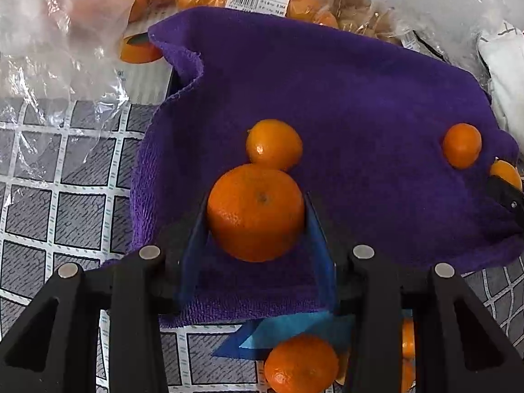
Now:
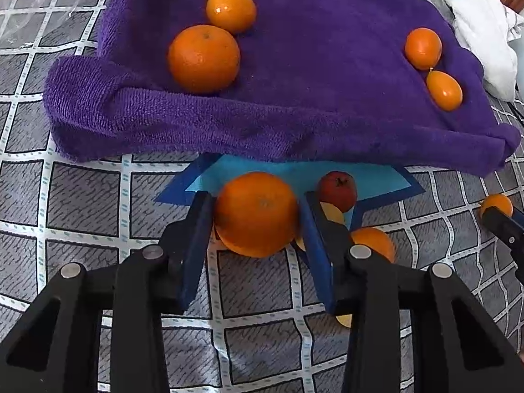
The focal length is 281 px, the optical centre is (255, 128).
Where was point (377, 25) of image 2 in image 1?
[419, 116]
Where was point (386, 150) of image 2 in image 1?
hidden
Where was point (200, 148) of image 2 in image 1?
[252, 316]
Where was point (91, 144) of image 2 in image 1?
hidden
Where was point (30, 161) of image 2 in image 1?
hidden
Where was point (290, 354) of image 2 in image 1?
out of view
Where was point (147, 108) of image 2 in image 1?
[205, 316]
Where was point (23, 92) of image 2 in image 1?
[56, 241]
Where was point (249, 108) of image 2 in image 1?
[302, 301]
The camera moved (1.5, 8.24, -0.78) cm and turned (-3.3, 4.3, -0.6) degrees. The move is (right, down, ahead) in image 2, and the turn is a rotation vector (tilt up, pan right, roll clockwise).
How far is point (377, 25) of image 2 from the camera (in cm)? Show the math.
Same point in image 1: (419, 116)
Lens distortion: too large to triangulate
Estimated depth ≈ 25.8 cm
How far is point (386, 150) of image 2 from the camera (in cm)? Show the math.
Same point in image 1: hidden, so can't triangulate
Estimated depth ≈ 16.0 cm
